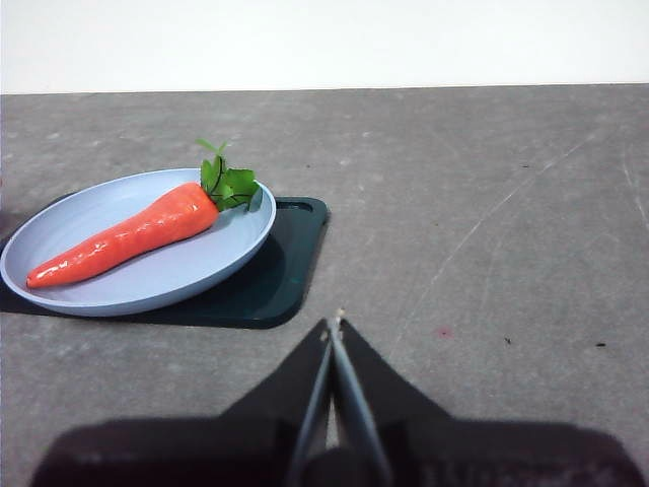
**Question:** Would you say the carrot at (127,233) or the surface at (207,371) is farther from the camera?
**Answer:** the carrot at (127,233)

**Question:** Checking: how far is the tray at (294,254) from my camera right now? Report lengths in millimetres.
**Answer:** 357 mm

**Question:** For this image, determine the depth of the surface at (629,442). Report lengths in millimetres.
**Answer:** 221 mm

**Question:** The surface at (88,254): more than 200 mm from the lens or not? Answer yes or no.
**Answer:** yes

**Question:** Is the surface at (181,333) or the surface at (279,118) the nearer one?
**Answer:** the surface at (181,333)

